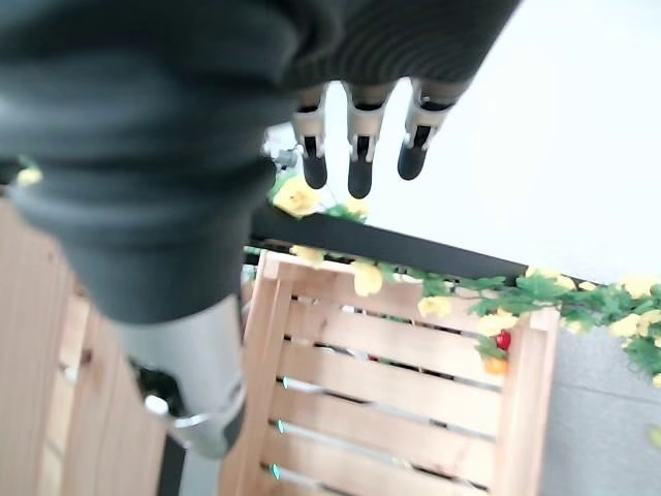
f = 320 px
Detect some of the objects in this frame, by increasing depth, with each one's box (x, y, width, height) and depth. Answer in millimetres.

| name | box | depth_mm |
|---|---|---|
| yellow flower garland | [270, 177, 391, 211] | 457 |
| red tomato | [494, 331, 17, 19] | 505 |
| orange fruit | [483, 358, 25, 17] | 506 |
| wooden crate | [221, 253, 338, 243] | 562 |

